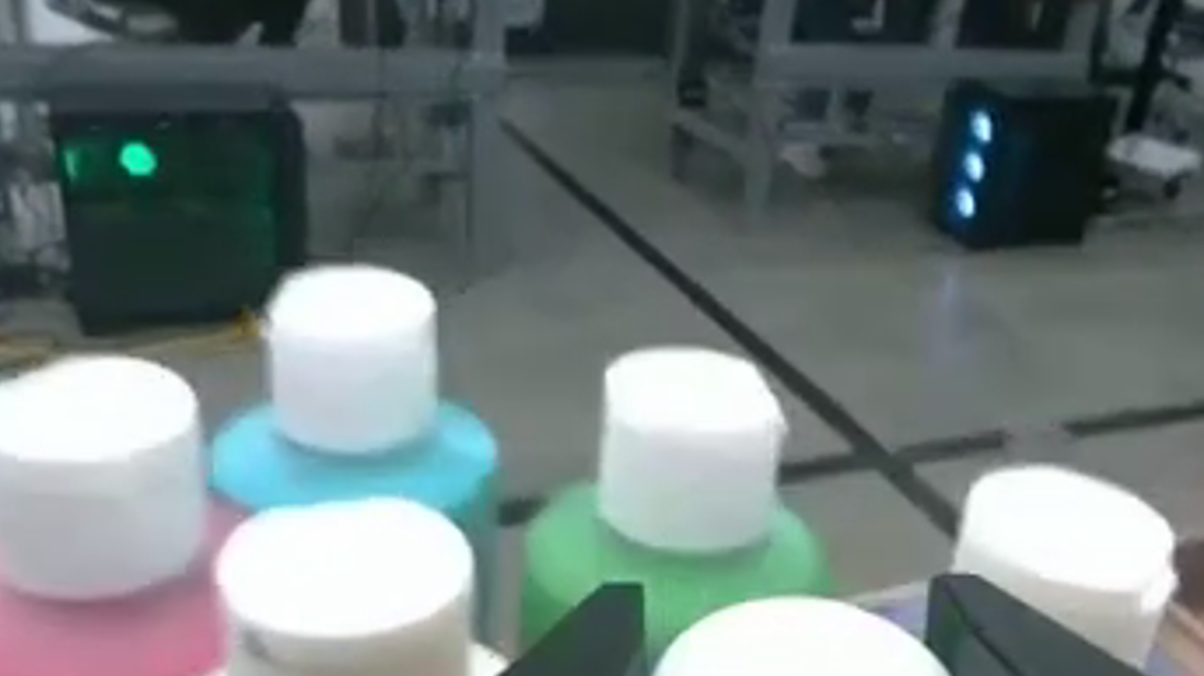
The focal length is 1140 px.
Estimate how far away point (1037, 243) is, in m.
3.574
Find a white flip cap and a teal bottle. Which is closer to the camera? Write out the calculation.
White flip cap: pixel (78, 432), depth ≈ 14.3 cm
Teal bottle: pixel (351, 436), depth ≈ 18.8 cm
Comparison: 14.3 < 18.8
Closer to the camera: white flip cap
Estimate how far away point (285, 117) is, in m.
2.446
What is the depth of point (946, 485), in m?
2.206
